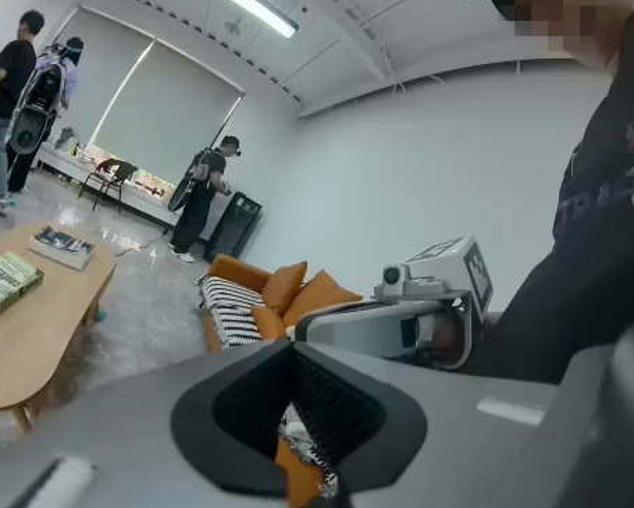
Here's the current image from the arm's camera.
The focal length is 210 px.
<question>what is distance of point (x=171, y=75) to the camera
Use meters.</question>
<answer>Around 2.07 metres</answer>
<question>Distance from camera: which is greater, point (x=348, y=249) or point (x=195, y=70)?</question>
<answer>Point (x=195, y=70)</answer>
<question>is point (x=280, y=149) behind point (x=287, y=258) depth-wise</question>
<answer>Yes</answer>
